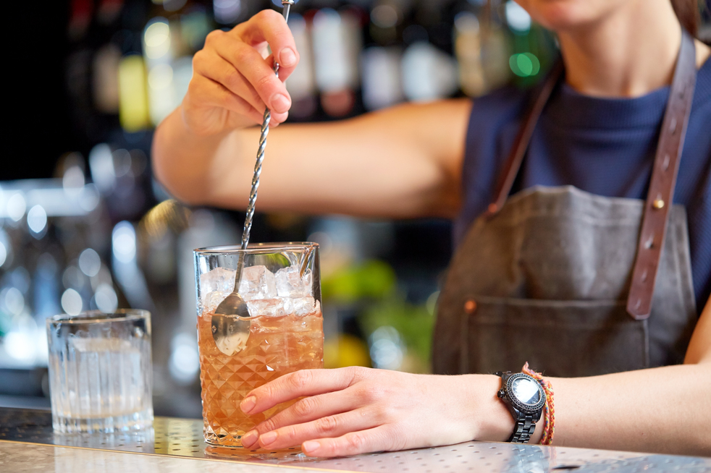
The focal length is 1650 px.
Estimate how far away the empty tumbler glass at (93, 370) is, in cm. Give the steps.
Endpoints: (99, 311), (99, 432)
True size ≈ 9.5 cm
Size in the image = 432 − 311 = 121 px
Distance from the camera = focal length × true size ÷ size in the image = 1650 × 9.5 ÷ 121 = 129.5 cm
